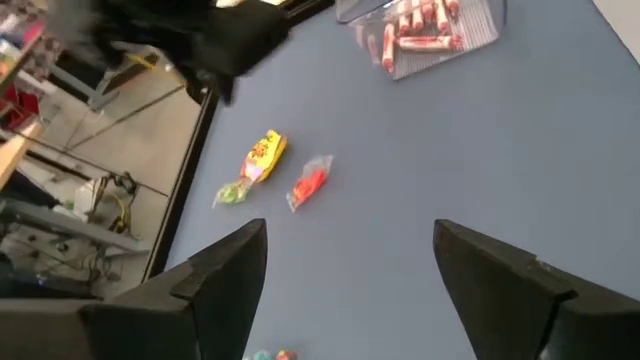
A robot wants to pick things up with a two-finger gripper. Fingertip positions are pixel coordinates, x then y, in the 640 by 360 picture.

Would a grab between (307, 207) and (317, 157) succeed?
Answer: No

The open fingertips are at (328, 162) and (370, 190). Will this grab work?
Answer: No

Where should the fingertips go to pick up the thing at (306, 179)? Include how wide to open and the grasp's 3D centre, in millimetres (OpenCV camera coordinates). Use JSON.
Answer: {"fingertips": [[297, 170], [330, 193]], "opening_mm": 66, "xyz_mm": [-11, -2, 372]}

